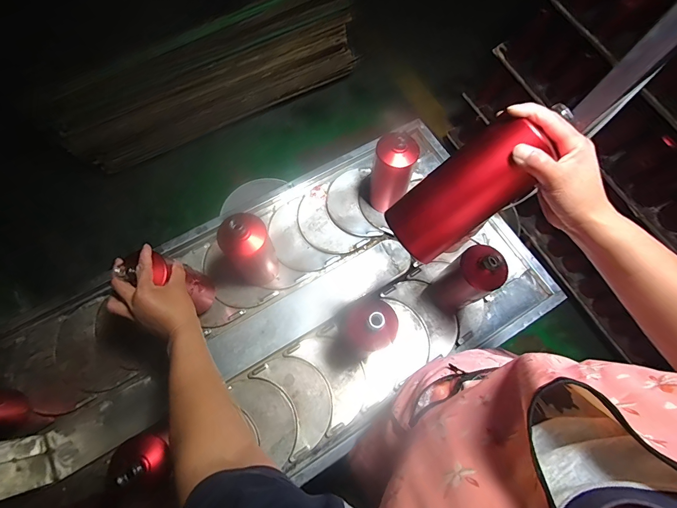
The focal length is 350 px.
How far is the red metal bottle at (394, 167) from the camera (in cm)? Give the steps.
Edge pixels: (401, 132), (384, 212)
Physical size ≈ 17.7 cm
Size in the image = √((401 − 384)² + (212 − 132)²) = 82 px
Distance = focal length × physical size ÷ size in the image = 350 × 17.7 ÷ 82 = 75.5 cm
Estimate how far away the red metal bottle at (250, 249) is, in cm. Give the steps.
Edge pixels: (231, 215), (266, 284)
Physical size ≈ 14.7 cm
Size in the image = √((266 − 231)² + (284 − 215)²) = 77 px
Distance = focal length × physical size ÷ size in the image = 350 × 14.7 ÷ 77 = 66.8 cm
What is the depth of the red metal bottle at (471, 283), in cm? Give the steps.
Edge pixels: (440, 310), (499, 252)
Physical size ≈ 16.2 cm
Size in the image = √((499 − 440)² + (310 − 252)²) = 83 px
Distance = focal length × physical size ÷ size in the image = 350 × 16.2 ÷ 83 = 68.3 cm
